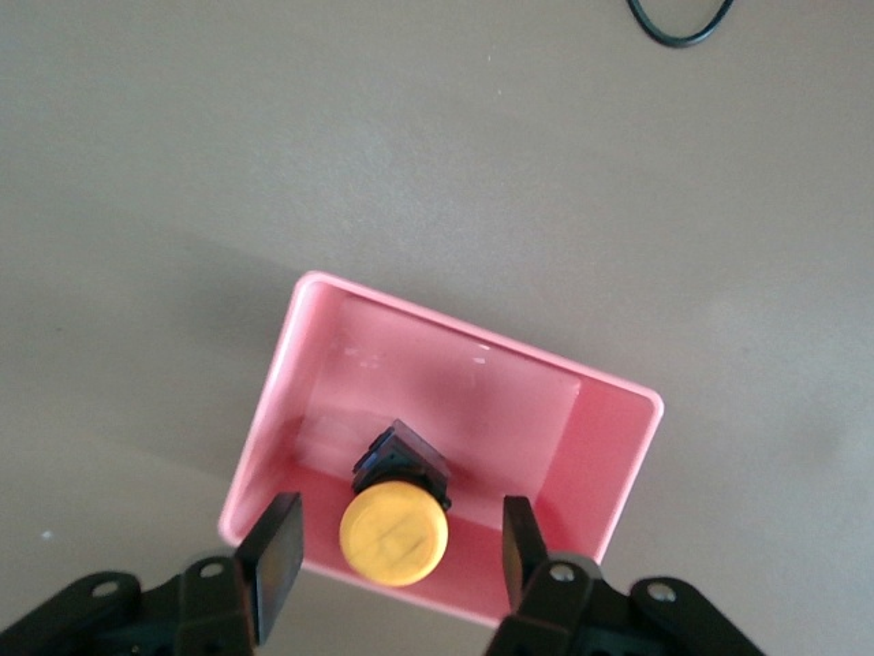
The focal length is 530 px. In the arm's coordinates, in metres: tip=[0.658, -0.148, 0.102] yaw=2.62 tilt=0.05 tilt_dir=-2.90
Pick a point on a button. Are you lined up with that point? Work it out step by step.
Button: pixel (393, 533)
Spot straight below the gripper: (407, 487)
Gap right in the image ~ -0.005 m
Gap up in the image ~ -0.016 m
Image right, in the arm's axes = (cos(yaw), sin(yaw)) = (cos(2.62), sin(2.62)) = (-0.867, 0.498)
Image up, in the arm's axes = (-sin(yaw), cos(yaw)) = (-0.498, -0.867)
Move = gap right * image right + gap up * image up = -0.005 * (-0.867, 0.498) + (-0.016) * (-0.498, -0.867) = (0.012, 0.011) m
Goal = tip + move = (0.658, -0.148) + (0.012, 0.011) = (0.670, -0.137) m
Distance to move = sqrt(0.012**2 + 0.011**2) = 0.016 m
Lined up (within 0.02 m)? 0.016 < 0.02, so yes
